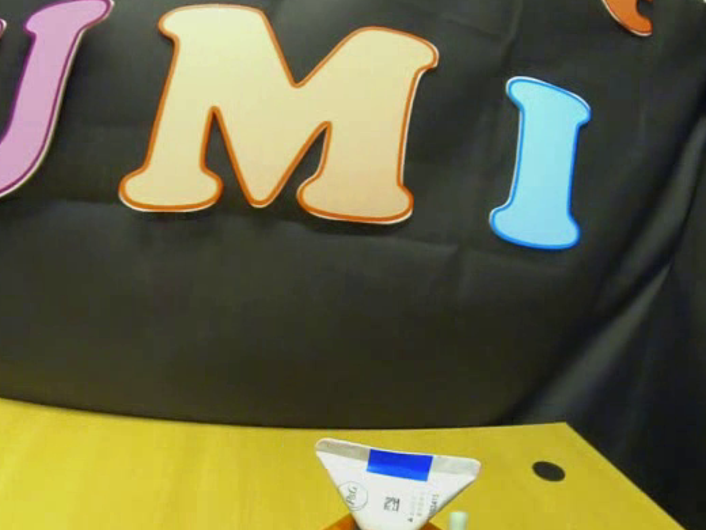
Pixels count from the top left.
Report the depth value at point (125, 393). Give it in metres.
0.518 m
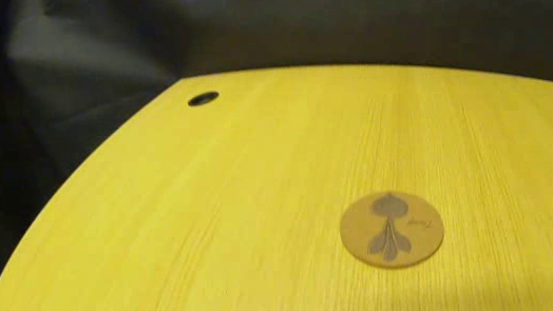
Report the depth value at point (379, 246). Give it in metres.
0.231 m
